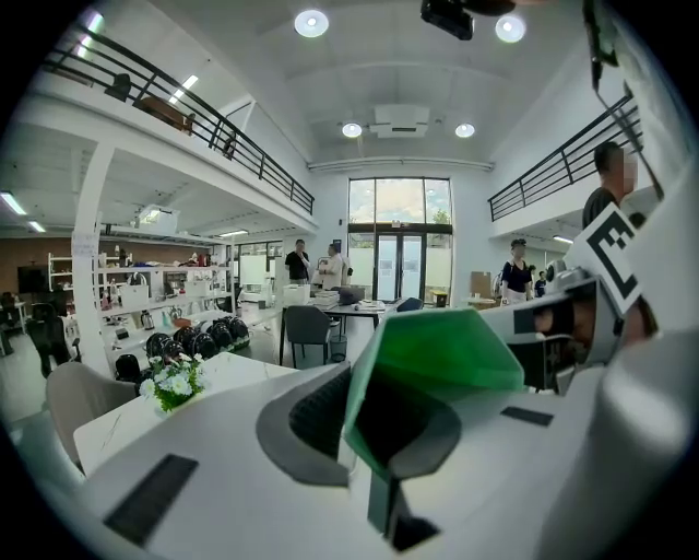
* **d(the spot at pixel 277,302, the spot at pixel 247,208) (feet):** 10.3
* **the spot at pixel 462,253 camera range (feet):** 14.8
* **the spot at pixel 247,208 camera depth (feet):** 11.1
